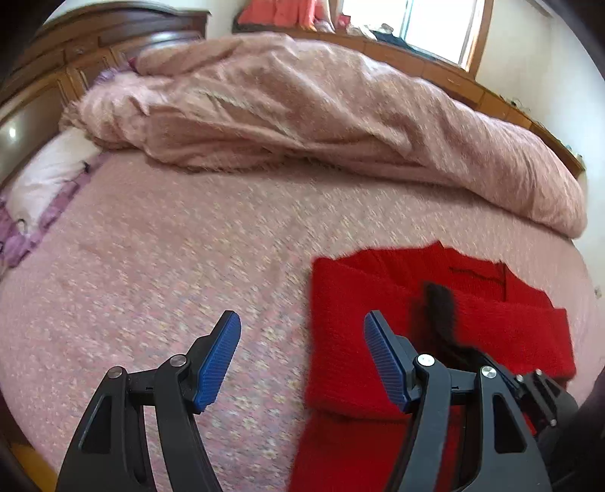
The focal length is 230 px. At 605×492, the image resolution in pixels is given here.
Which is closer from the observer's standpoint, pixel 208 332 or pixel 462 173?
pixel 208 332

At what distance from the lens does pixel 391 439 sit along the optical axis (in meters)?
0.139

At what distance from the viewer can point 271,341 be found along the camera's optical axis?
7.85 inches

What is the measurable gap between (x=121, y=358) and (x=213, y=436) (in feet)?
0.391

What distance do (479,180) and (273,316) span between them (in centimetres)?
42.2

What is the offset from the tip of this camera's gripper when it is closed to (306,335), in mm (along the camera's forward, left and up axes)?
(76, -3, -40)

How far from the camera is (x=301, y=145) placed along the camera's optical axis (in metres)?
0.317

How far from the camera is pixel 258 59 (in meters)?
0.289

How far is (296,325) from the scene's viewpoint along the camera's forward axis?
212 mm

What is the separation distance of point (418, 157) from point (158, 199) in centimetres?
40.9

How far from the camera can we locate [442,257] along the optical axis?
267mm

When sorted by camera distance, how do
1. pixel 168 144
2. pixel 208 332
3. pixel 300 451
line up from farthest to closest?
1. pixel 168 144
2. pixel 208 332
3. pixel 300 451

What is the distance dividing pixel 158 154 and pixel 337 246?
0.365m

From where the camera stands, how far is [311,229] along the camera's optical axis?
0.287 m

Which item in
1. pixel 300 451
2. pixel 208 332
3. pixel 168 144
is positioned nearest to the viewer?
pixel 300 451

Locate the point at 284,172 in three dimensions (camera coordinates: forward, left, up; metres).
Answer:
(0.354, 0.030, 0.131)

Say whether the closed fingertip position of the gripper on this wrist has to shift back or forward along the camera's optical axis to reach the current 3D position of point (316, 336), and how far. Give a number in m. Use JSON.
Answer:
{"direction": "forward", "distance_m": 0.058}

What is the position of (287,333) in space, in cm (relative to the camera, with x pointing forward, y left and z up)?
(20.7, 1.5, -7.3)

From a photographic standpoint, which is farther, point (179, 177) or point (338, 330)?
point (179, 177)

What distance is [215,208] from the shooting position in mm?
297

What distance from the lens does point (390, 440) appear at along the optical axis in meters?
0.138

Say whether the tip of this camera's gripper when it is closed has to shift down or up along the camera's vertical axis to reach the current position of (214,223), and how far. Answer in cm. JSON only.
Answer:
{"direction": "up", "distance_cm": 7.5}

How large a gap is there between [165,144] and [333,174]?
0.999 ft

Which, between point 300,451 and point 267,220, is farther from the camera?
point 267,220

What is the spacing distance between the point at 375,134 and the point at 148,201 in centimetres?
35.6

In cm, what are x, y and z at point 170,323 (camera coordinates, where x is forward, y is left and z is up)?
(19.6, 13.1, -6.9)

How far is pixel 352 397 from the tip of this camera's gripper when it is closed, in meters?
0.084
